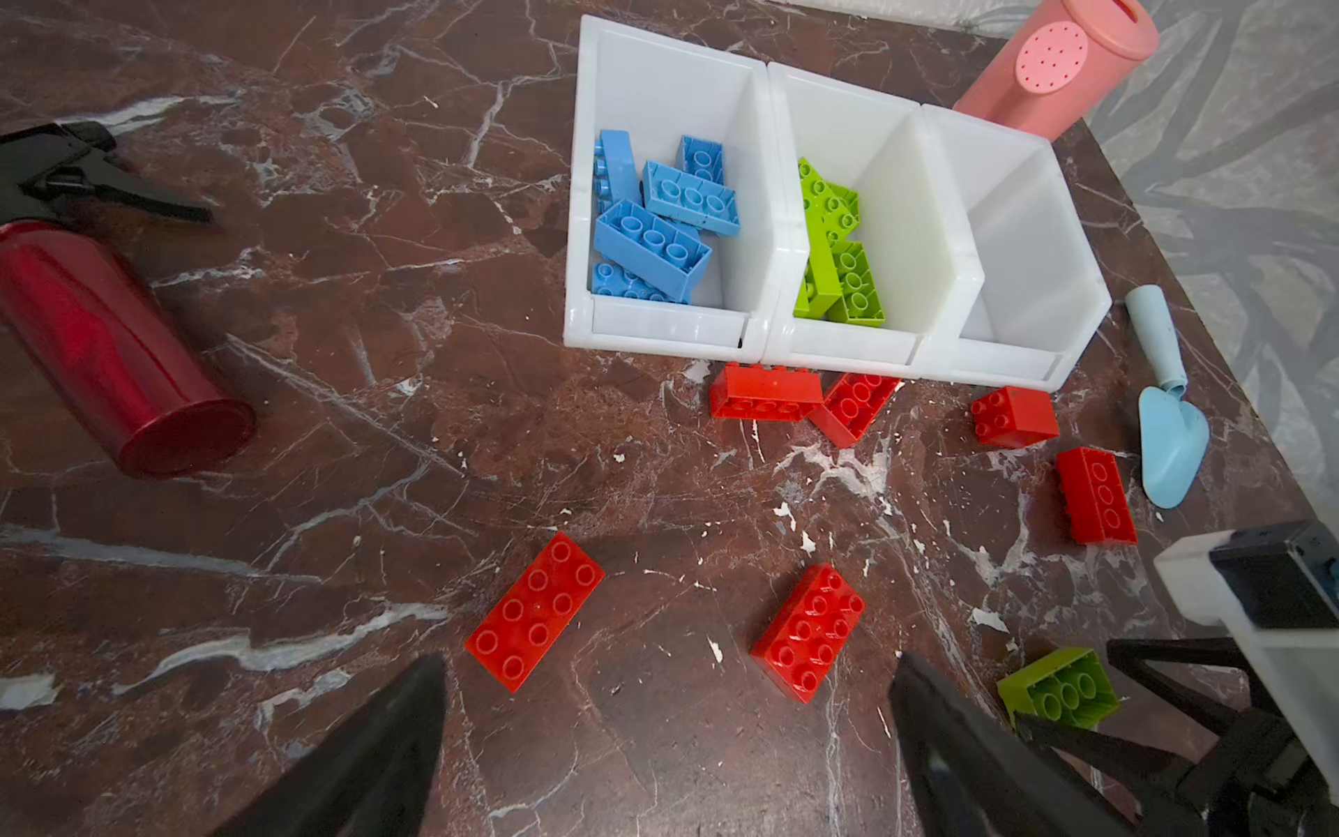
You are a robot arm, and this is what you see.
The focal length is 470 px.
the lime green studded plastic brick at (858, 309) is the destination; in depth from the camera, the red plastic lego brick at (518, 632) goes farther
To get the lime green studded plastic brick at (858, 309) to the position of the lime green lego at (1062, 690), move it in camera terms 10 cm to the right, 23 cm down and 5 cm back.
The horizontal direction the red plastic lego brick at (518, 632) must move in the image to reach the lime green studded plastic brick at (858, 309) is right.
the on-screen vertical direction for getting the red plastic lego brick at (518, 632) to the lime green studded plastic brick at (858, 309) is up
